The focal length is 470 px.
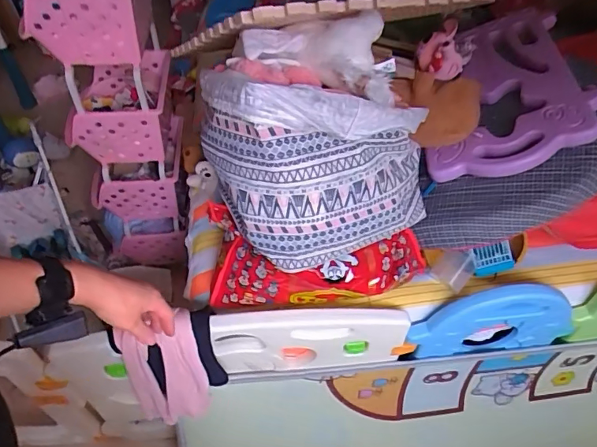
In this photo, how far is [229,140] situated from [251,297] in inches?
13.26

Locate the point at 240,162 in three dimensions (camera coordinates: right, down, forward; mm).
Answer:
(-95, -101, 778)

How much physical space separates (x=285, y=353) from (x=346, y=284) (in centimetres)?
21.1

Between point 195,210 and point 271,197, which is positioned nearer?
point 271,197

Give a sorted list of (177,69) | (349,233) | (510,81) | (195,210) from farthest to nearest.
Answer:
1. (177,69)
2. (195,210)
3. (510,81)
4. (349,233)

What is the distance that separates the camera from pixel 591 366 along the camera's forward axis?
1.220 meters

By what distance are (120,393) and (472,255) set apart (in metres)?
0.826

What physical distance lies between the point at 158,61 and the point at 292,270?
834 millimetres

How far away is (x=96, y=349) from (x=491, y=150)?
0.897 meters

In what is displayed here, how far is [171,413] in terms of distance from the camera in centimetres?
99.5

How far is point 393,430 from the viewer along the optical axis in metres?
1.235

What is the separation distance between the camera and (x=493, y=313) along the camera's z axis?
96.6cm

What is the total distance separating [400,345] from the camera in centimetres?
102.8

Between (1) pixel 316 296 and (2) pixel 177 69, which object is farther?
(2) pixel 177 69

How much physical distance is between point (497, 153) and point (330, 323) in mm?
499

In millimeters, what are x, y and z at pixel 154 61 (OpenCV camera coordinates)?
(-411, -466, 1353)

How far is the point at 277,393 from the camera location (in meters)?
1.283

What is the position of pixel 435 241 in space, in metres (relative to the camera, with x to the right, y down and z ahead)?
(0.293, 0.039, 0.989)

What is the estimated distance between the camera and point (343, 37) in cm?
78.7

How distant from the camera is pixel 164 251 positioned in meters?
1.568

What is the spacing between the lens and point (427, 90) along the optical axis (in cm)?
96.3

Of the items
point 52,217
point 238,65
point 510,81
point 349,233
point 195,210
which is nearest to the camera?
point 238,65

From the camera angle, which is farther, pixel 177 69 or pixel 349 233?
pixel 177 69
